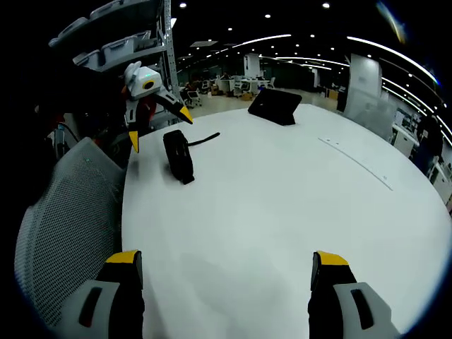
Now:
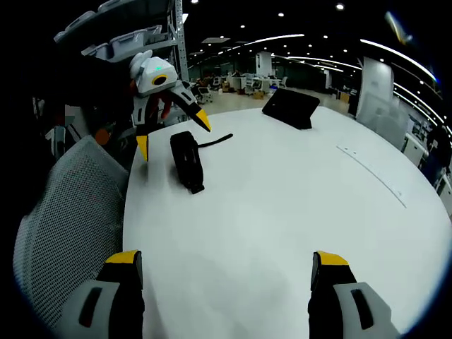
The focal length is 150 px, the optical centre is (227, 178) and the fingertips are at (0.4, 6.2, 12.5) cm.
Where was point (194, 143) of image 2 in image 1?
[184, 141]
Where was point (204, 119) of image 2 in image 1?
[187, 114]
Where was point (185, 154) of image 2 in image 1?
[176, 149]
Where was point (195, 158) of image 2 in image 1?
[185, 152]
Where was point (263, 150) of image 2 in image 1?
[248, 146]
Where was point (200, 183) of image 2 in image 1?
[191, 176]
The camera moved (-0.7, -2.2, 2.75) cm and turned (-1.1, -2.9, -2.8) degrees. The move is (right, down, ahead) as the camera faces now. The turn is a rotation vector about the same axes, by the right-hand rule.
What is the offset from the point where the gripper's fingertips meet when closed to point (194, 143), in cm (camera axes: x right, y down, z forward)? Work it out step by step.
Same point in image 1: (184, 141)
Lens distortion: small
With the camera's turn undone = (184, 141) rotated by (1.1, 2.9, 2.8) degrees = (194, 137)
Shift in y = 137 - 143 = -6 px, too small to triangulate
Depth by eye ≈ 27.1 cm
Right of the camera ≈ -6.2 cm
Down from the camera ≈ -6.6 cm
From the fingertips = (right, down, depth) - fingertips = (-6.2, -6.6, 27.1) - (0.4, 6.2, 12.5) = (-6.6, -12.8, 14.6) cm
Would closing now pinch that exact spot? no
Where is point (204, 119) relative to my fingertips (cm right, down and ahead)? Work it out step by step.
Same point in image 1: (187, 114)
Lens distortion: small
With the camera's turn undone = (187, 114) rotated by (1.1, 2.9, 2.8) degrees = (198, 110)
Shift in y = 110 - 119 = -9 px, too small to triangulate
Depth by eye ≈ 27.9 cm
Right of the camera ≈ -4.6 cm
Down from the camera ≈ -11.9 cm
From the fingertips = (right, down, depth) - fingertips = (-4.6, -11.9, 27.9) - (0.4, 6.2, 12.5) = (-5.0, -18.1, 15.4) cm
Would closing now pinch that exact spot? no
